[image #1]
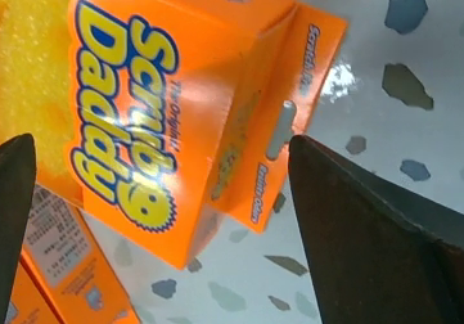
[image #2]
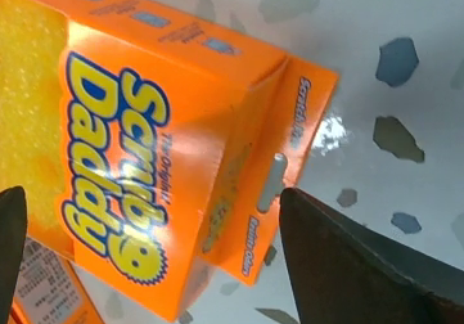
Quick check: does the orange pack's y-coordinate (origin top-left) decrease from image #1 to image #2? no
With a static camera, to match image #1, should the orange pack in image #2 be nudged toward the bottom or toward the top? toward the top
